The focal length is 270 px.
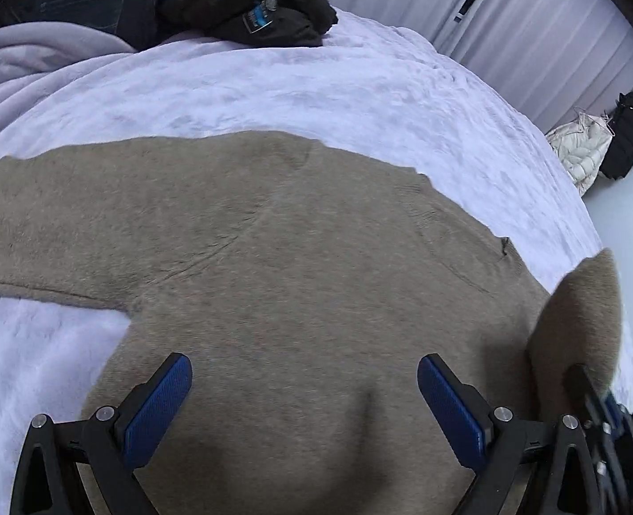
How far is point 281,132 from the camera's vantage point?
0.710 feet

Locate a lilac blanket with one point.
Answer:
(13,65)

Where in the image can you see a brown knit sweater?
(283, 258)

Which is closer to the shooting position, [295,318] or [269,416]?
[269,416]

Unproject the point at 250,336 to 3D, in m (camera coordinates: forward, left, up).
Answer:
(0.136, 0.035, -0.041)

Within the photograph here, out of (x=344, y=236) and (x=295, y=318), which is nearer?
(x=295, y=318)

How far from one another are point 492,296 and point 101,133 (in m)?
0.384

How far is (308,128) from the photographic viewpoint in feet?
0.805

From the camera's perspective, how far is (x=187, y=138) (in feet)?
0.627

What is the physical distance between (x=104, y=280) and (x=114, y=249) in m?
0.021

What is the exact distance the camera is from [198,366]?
0.389 feet

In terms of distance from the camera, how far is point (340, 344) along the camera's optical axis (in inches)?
5.87

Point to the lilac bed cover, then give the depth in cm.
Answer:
(302,92), 28.5 cm

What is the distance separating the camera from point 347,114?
27.7cm

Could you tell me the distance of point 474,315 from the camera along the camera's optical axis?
0.637ft

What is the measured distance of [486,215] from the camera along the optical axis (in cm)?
27.5

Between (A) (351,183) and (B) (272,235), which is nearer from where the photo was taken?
(B) (272,235)

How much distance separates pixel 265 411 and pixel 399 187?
20.1 cm

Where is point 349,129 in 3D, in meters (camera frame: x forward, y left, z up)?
(0.263, -0.035, 0.134)

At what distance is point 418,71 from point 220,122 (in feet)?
1.842
